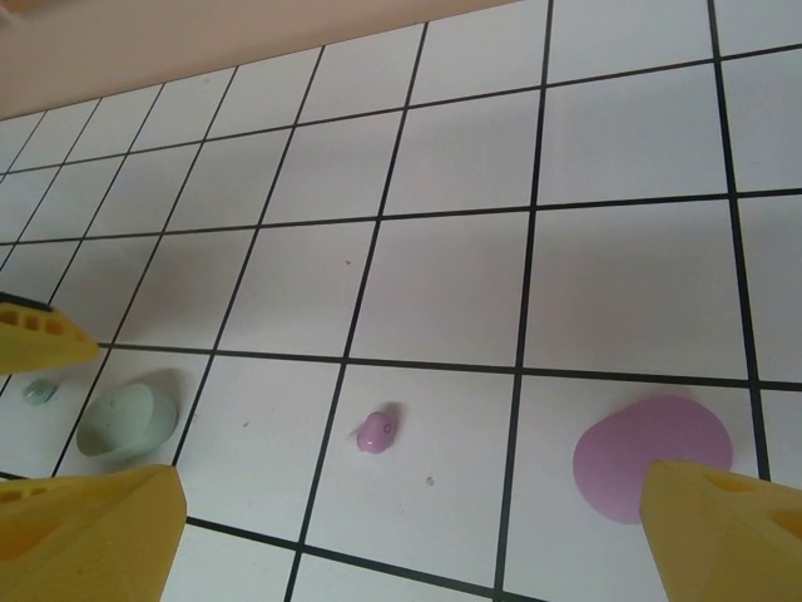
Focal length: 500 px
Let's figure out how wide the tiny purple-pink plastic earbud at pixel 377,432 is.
0.7in

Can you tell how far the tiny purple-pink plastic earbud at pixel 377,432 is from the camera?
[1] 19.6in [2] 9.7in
2

